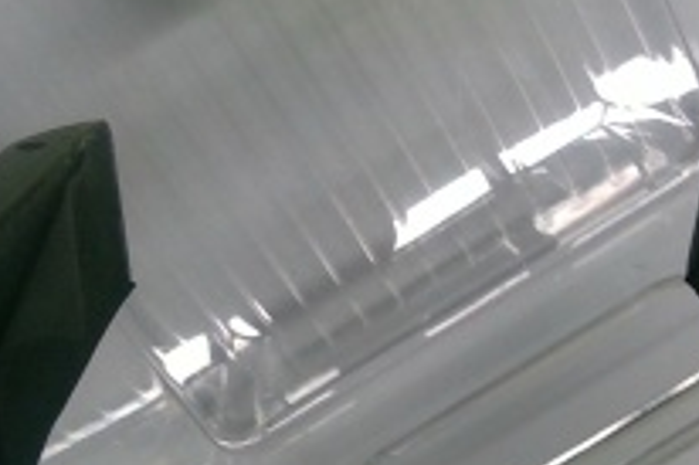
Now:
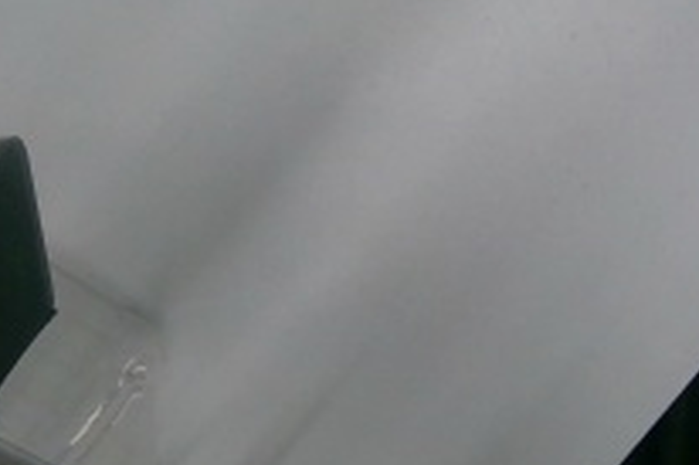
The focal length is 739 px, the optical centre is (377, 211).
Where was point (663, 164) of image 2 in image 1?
out of view
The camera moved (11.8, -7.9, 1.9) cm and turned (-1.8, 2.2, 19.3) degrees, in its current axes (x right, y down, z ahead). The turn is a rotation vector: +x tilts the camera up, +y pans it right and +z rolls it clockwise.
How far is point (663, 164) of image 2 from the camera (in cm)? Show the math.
Same point in image 1: out of view, so can't triangulate
Depth ≈ 19.8 cm
